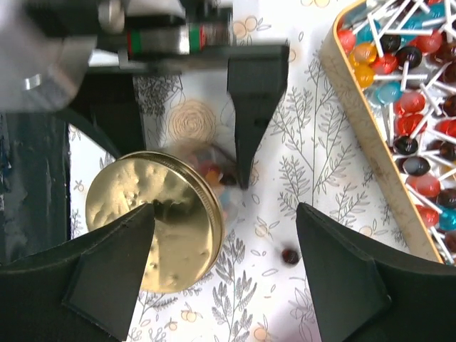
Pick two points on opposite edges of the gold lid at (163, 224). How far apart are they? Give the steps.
Real span ~ 7.9 cm
Edge pixels: (109, 164), (206, 271)
Apparent span = sqrt((206 - 109)**2 + (271 - 164)**2) = 144 px
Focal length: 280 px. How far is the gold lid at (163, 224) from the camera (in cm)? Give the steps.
Depth = focal length * real span / apparent span = 280 * 7.9 / 144 = 15.4 cm
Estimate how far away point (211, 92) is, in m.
0.212
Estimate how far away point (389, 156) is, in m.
0.151
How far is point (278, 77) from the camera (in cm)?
10.3
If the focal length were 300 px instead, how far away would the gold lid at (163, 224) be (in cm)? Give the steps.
Depth = focal length * real span / apparent span = 300 * 7.9 / 144 = 16.5 cm
